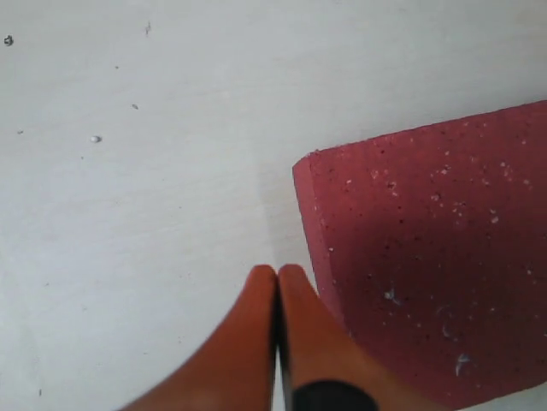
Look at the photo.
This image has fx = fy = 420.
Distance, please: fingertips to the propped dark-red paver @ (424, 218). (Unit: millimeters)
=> Around 87 mm to the propped dark-red paver @ (424, 218).
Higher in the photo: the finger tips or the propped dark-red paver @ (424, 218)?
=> In the photo, the propped dark-red paver @ (424, 218) appears higher than the finger tips.
